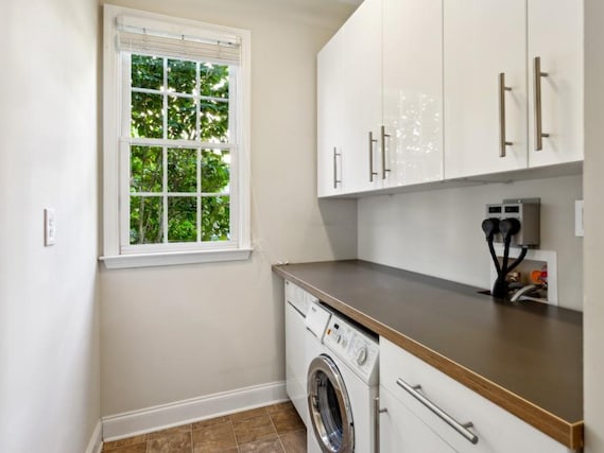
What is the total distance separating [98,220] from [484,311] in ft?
6.39

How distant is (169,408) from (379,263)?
5.19 feet

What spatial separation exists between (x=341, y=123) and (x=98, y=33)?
144 cm

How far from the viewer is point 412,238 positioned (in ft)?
6.49

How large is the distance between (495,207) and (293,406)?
68.3 inches

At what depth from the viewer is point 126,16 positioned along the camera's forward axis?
6.34 feet

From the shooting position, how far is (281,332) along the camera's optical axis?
2.32m

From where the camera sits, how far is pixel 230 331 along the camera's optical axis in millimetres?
2200

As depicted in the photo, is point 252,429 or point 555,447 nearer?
point 555,447

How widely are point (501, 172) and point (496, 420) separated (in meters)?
0.72

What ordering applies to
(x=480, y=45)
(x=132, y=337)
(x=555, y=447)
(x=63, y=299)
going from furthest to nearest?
(x=132, y=337) > (x=63, y=299) > (x=480, y=45) > (x=555, y=447)

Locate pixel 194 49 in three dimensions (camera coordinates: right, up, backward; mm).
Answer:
(-651, 1077, -2078)

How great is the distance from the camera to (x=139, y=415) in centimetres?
200

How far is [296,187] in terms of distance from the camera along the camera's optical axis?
2.35m

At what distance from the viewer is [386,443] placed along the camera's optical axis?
1066mm

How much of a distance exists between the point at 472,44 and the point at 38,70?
1.41 meters

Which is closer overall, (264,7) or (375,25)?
(375,25)

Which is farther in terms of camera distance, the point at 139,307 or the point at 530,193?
the point at 139,307

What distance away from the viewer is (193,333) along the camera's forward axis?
2.12 meters

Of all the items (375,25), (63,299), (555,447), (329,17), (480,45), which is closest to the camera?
(555,447)

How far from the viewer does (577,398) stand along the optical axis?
2.06 feet

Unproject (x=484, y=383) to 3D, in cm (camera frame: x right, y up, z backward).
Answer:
(38, -33, -71)

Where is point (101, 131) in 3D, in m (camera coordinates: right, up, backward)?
(-1.12, 0.53, -1.92)
